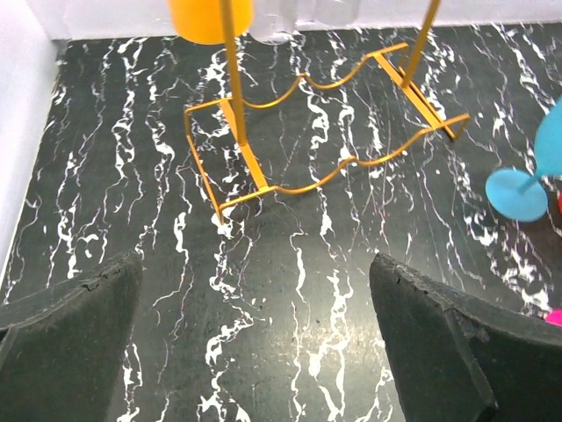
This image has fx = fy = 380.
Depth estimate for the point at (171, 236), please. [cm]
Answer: The point at (171, 236) sits about 45.2 centimetres away.
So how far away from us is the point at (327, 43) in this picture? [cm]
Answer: 61.8 centimetres.
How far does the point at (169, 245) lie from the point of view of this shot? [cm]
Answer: Its depth is about 44.7 centimetres.
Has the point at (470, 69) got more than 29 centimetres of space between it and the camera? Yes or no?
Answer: yes
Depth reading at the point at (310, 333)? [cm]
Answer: 40.5 centimetres.
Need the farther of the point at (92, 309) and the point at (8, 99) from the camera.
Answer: I think the point at (8, 99).
